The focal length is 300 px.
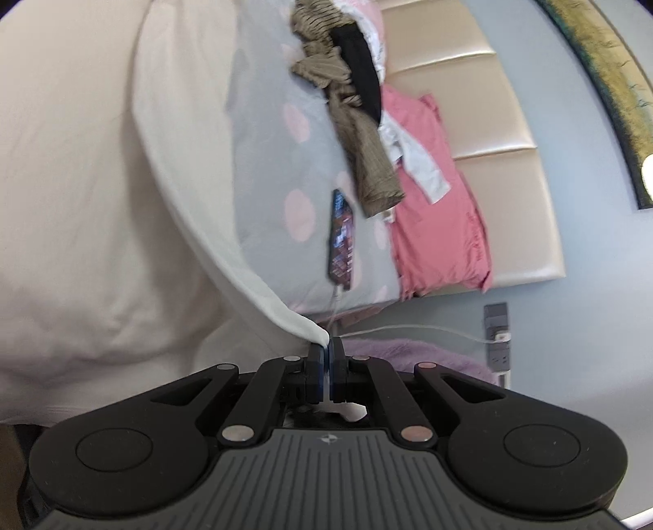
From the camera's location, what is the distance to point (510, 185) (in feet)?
3.007

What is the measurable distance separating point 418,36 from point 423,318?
1264 mm

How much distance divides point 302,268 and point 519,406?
1.115 ft

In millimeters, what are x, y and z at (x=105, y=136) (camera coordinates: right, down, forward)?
(-158, -97, 157)

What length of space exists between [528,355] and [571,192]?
2.100 feet

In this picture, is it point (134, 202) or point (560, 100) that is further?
point (560, 100)

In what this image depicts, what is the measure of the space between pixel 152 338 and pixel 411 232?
70.8cm

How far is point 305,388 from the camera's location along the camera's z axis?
0.323ft

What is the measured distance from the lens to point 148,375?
198 millimetres

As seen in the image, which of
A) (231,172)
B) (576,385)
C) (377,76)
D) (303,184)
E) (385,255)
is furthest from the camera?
(576,385)

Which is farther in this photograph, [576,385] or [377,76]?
[576,385]

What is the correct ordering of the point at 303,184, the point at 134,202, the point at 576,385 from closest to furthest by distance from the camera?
the point at 134,202 → the point at 303,184 → the point at 576,385

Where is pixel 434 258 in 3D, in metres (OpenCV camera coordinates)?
(0.291, -0.042, 0.799)

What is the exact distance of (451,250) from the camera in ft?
2.640

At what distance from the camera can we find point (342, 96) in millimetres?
547

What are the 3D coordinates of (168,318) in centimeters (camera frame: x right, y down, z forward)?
(-12.0, 3.4, 20.5)

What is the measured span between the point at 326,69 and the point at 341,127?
0.126 meters

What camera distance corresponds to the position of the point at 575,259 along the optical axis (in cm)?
85.0

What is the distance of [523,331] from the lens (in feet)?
3.070

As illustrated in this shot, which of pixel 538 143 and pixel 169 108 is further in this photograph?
pixel 538 143

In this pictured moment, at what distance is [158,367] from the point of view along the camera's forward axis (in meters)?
0.206

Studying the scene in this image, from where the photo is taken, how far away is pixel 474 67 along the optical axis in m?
0.946

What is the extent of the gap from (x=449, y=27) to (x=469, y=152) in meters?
0.685
